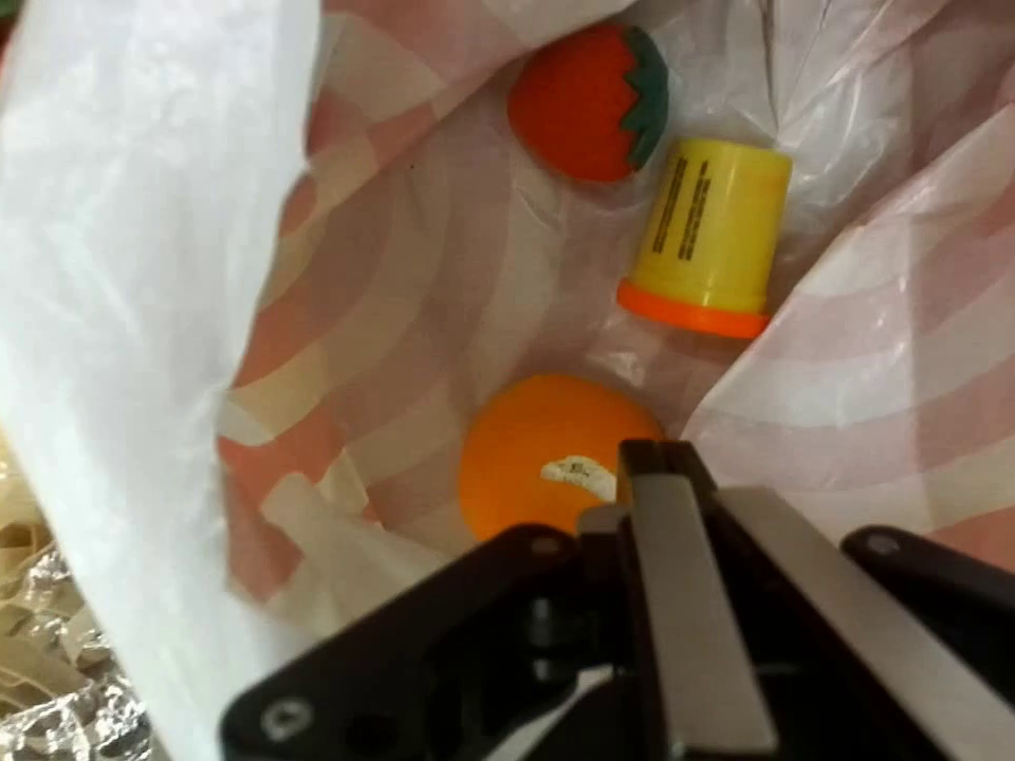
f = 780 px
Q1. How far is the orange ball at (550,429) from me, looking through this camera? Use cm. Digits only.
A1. 26.6

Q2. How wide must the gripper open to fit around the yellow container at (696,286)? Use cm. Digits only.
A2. 4.0

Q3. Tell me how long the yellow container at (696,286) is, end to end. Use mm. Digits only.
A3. 57

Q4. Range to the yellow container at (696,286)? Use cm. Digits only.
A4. 24.4

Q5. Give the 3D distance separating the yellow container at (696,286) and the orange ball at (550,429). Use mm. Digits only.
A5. 68

